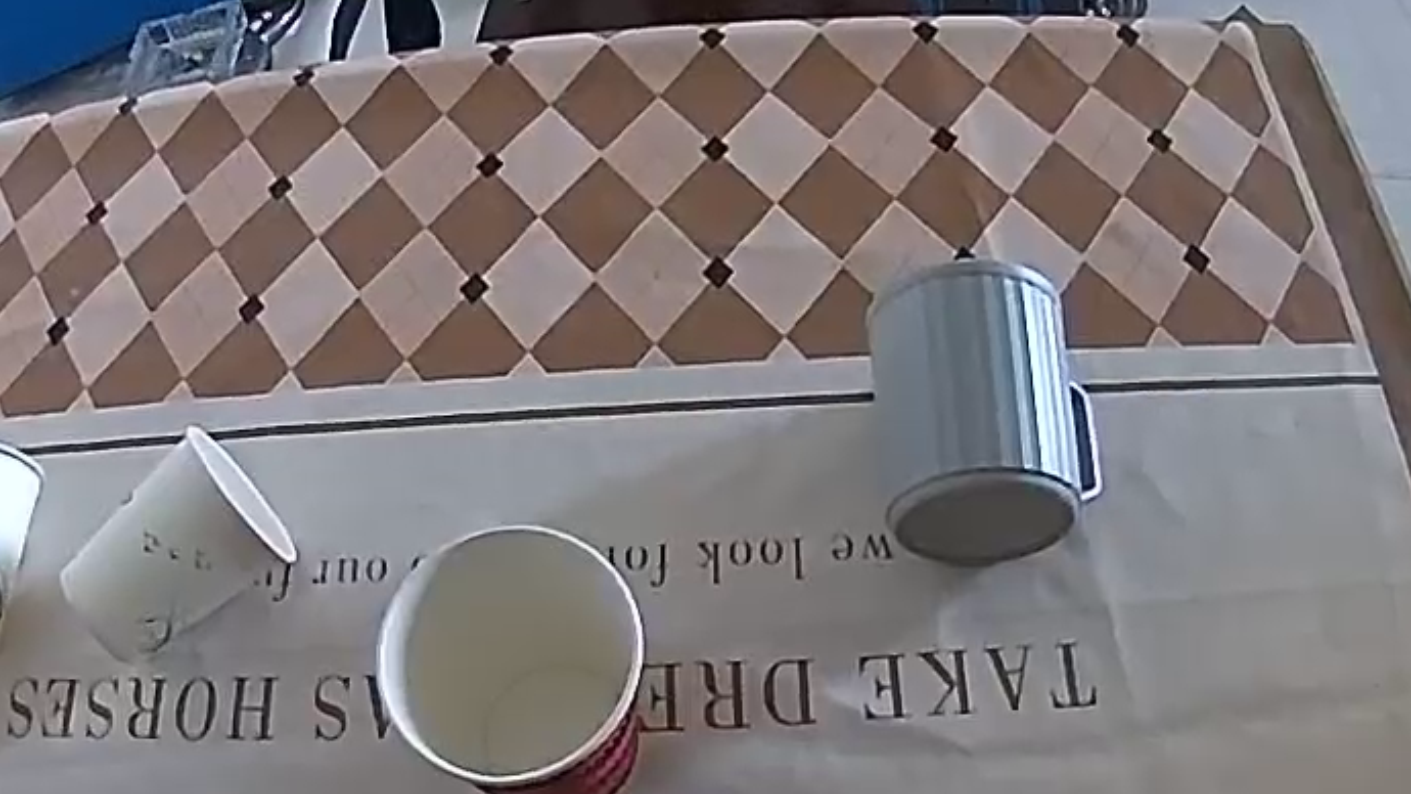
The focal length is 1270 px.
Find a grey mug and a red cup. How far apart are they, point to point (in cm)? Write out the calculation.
Grey mug: at (982, 420), depth ≈ 48.2 cm
Red cup: at (516, 641), depth ≈ 47.2 cm
Offset in the image plane ≈ 19.7 cm
Depth offset = 48.2 - 47.2 = 1.0 cm
Straight-line distance = sqrt(offset in the image plane^2 + depth offset^2) = sqrt(19.7^2 + 1.0^2) = 19.7 cm
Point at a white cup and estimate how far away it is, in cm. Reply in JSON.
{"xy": [187, 539], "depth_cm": 48.5}
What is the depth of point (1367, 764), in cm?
49.4
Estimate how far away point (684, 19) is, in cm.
119.2
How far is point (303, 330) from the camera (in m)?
0.61
